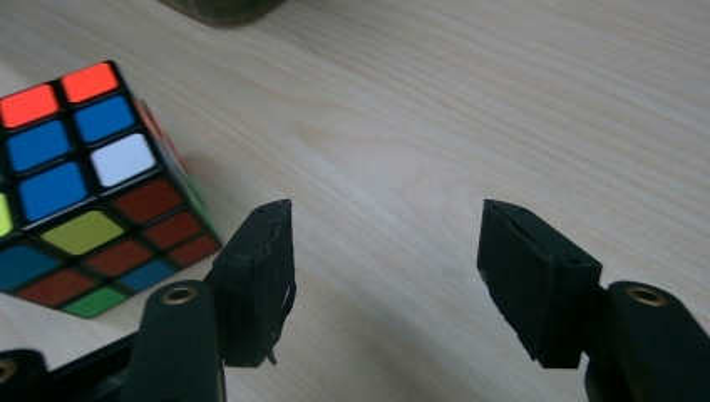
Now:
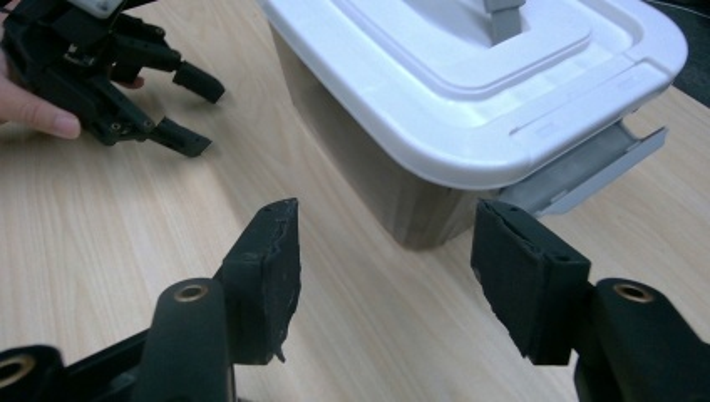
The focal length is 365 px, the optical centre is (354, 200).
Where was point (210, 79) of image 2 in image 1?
out of view
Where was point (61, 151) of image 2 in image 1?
out of view
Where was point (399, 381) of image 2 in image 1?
[237, 140]
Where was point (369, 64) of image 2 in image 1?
out of view
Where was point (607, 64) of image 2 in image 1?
out of view
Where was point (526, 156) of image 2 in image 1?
out of view
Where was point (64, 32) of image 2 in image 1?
out of view
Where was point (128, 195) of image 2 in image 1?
out of view
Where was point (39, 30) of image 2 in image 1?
out of view
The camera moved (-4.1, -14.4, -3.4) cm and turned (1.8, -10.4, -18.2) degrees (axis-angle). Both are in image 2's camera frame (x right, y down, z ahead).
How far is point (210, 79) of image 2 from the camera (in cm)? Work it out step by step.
In image 1: out of view, so can't triangulate
Estimated depth ~ 31.9 cm
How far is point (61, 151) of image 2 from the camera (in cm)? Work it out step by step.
In image 1: out of view, so can't triangulate
Estimated depth ~ 30.9 cm
